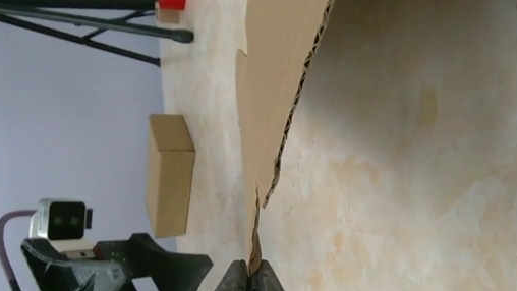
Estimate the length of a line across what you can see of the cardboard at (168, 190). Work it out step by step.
Actual size ≈ 19.4 cm
Opposite edges: (166, 236), (173, 115)
Apparent size = √((173 − 166)² + (236 − 115)²) = 121 px
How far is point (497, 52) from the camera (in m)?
0.169
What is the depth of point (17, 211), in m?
0.715
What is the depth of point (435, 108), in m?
0.201
